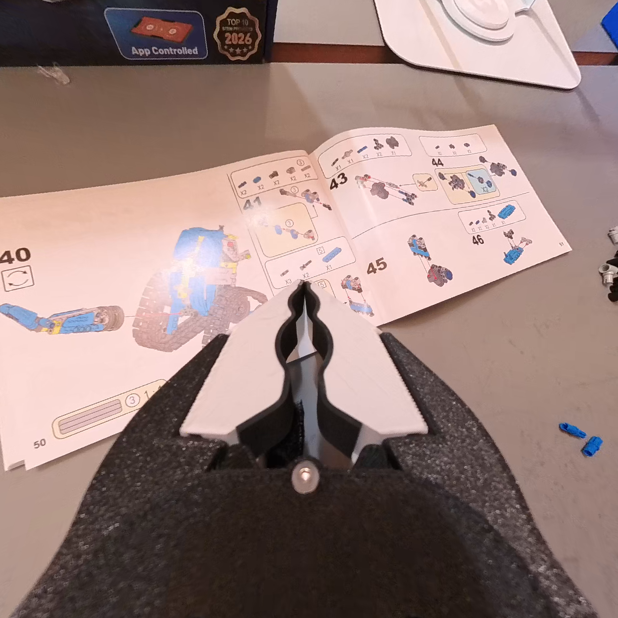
[INFO] pixel column 560, row 350 camera range: 184 mm
[INFO] point-to-point distance pixel column 560, row 350–pixel column 406, row 274: 131 mm
[INFO] sensor-to-pixel column 148, row 371 distance: 129 mm
[INFO] distance from camera to pixel column 69, row 433: 117 mm
[INFO] which farther pixel column 424, row 139 or pixel column 79, row 139: pixel column 424, row 139
[INFO] depth of pixel column 3, row 514: 106 mm
